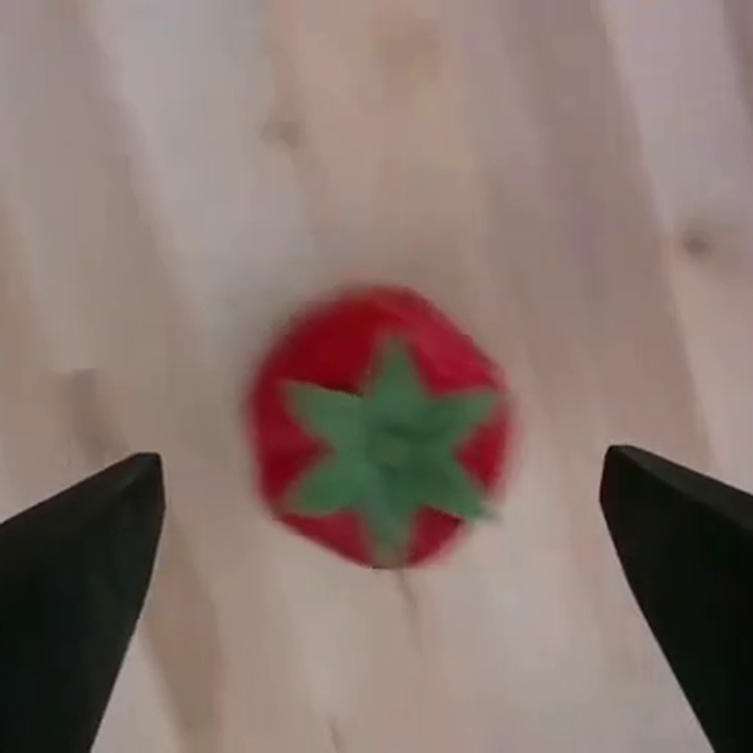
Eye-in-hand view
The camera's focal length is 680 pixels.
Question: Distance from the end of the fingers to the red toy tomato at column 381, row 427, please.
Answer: Close to 0.030 metres.

